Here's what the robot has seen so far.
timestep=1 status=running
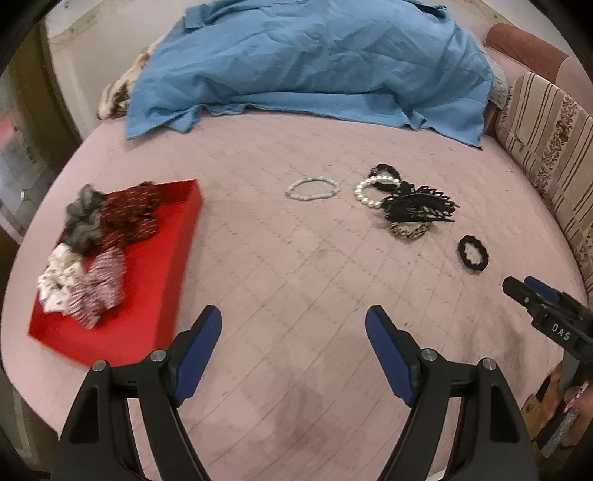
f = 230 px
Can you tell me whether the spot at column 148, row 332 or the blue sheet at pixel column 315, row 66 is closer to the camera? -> the spot at column 148, row 332
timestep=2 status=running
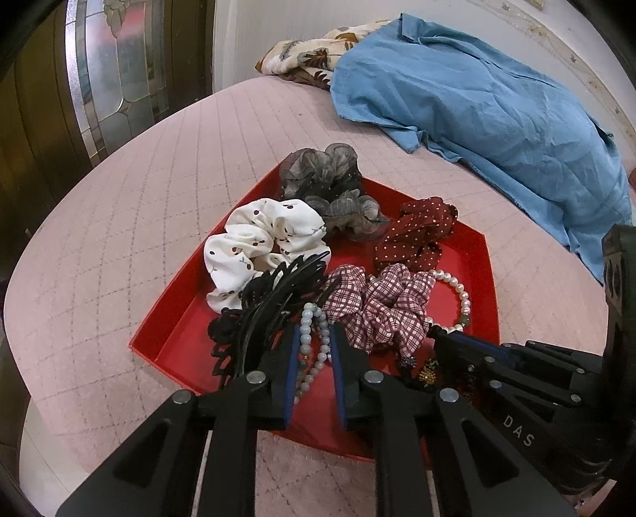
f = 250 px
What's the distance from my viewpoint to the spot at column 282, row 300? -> 14.2cm
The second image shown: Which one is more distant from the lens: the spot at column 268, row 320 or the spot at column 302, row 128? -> the spot at column 302, row 128
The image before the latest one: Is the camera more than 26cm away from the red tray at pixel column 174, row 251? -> nope
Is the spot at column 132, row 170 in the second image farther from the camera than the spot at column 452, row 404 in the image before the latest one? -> yep
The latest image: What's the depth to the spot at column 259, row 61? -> 53.0cm
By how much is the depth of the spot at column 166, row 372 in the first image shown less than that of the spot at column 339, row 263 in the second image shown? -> 13.9cm
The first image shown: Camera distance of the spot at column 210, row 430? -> 13.8cm
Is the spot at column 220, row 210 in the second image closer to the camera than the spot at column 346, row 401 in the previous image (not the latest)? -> nope
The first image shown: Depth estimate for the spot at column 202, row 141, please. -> 37.2cm
